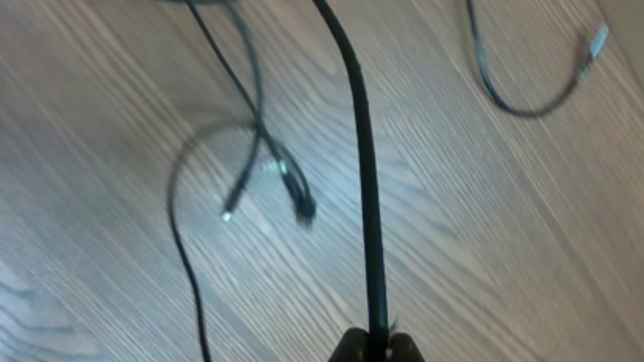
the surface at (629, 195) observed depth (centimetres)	50.5
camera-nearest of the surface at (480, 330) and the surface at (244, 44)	surface at (244, 44)
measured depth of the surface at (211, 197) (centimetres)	41.6
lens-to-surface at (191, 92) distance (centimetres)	40.4
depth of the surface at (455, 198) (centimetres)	46.2
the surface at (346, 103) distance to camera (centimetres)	43.0
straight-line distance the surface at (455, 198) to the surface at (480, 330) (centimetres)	13.5
